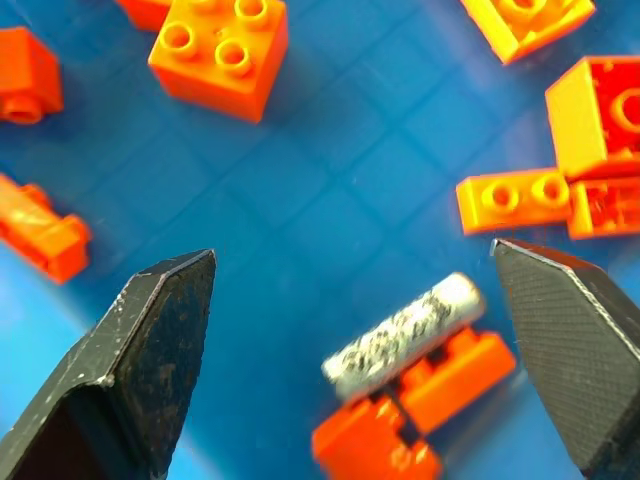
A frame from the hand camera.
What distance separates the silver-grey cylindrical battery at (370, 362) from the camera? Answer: Approx. 10.9 cm
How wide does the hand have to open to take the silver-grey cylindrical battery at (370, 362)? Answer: Approx. 1.4 cm
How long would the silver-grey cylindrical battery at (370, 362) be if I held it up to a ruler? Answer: Approx. 5.0 cm
